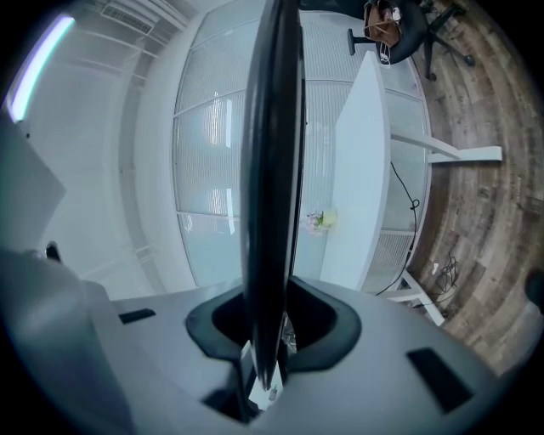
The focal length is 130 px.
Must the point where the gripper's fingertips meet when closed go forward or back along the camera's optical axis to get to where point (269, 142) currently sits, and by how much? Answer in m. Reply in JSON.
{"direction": "back", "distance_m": 0.049}

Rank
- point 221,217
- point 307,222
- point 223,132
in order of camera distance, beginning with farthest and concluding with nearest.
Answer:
point 221,217 > point 223,132 > point 307,222

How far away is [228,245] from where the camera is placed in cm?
113.0

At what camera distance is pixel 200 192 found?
3.516 ft

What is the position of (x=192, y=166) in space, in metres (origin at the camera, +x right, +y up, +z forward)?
(-0.763, 0.456, 1.026)

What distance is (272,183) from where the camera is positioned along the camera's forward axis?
2.44 inches

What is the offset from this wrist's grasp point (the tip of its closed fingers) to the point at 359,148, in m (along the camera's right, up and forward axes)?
(0.279, 0.267, 0.231)

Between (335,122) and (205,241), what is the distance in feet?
4.928

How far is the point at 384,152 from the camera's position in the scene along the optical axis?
0.202 m

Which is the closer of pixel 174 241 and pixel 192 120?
pixel 192 120

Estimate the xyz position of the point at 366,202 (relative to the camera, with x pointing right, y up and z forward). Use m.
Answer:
(0.243, 0.033, 0.296)

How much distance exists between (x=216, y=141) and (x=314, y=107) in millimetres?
785

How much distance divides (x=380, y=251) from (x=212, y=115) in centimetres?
172.6

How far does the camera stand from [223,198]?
3.366 ft

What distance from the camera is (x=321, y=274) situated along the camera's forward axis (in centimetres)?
91.5

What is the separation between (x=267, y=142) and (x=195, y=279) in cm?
193.5

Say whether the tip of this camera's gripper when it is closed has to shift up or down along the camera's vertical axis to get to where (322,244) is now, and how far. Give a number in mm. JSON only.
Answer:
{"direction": "down", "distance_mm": 168}

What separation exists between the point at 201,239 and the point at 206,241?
0.069m

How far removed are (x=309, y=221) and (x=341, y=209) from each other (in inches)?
6.76

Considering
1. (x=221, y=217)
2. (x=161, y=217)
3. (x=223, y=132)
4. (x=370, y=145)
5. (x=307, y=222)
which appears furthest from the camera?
(x=161, y=217)

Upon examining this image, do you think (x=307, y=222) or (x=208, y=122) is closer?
(x=307, y=222)

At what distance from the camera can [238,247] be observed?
43.68 inches

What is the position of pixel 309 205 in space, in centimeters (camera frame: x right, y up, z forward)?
(24.6, 7.1, 88.1)

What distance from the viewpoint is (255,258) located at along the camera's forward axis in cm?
6.9

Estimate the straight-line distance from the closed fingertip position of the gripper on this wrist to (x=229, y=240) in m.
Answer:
1.099

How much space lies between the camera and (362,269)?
10.71 inches
